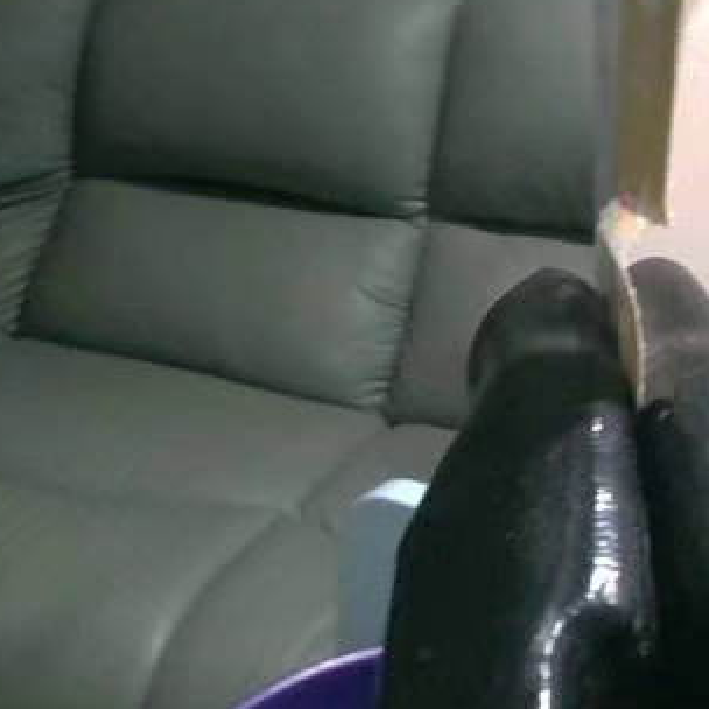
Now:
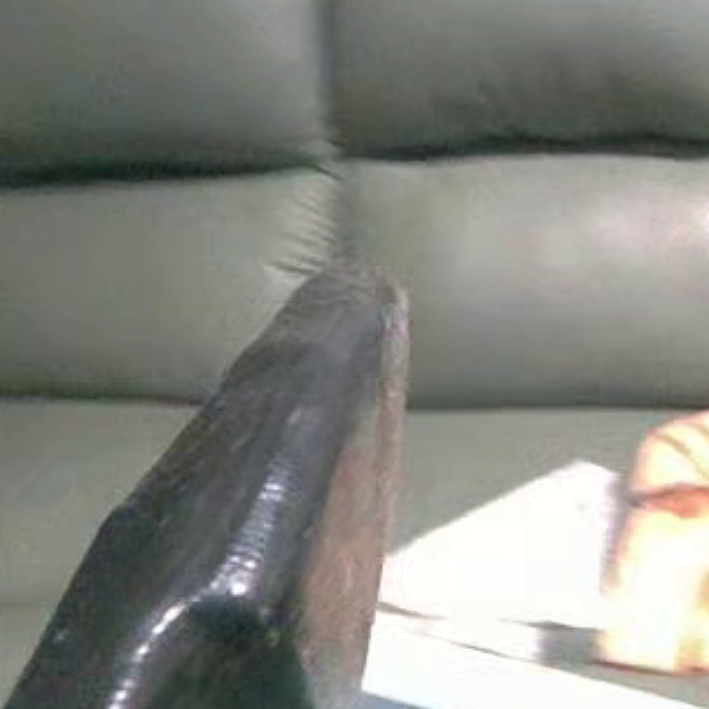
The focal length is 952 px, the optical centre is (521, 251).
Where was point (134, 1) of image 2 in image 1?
[297, 62]
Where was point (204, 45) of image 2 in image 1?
[344, 107]
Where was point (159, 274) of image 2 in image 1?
[266, 279]
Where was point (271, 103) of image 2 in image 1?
[386, 162]
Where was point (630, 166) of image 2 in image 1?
hidden
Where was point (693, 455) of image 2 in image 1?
hidden
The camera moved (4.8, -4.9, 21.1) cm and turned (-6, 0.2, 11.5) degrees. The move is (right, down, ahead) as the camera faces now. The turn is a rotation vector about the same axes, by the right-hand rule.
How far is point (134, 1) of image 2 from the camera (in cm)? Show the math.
In image 1: (297, 62)
Lens distortion: small
Without the rotation = (297, 62) rotated by (6, -0.2, -11.5) degrees = (244, 7)
Disparity in x = 244 - 134 = 110 px
Pixels from centre = 244 - 521 = -277 px
Depth = (focal length * move right - pixels from centre * move ahead) / disparity = (952 * 4.8 - (-277) * 21.1) / 110 = (4569.6 - (-5844.7)) / 110 = 10414.3 / 110 = 94.7 cm
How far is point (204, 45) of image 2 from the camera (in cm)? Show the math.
In image 1: (344, 107)
Lens distortion: small
Without the rotation = (344, 107) rotated by (6, -0.2, -11.5) degrees = (301, 43)
Disparity in x = 301 - 204 = 97 px
Pixels from centre = 301 - 521 = -220 px
Depth = (focal length * move right - pixels from centre * move ahead) / disparity = (952 * 4.8 - (-220) * 21.1) / 97 = (4569.6 - (-4642)) / 97 = 9211.6 / 97 = 95.0 cm
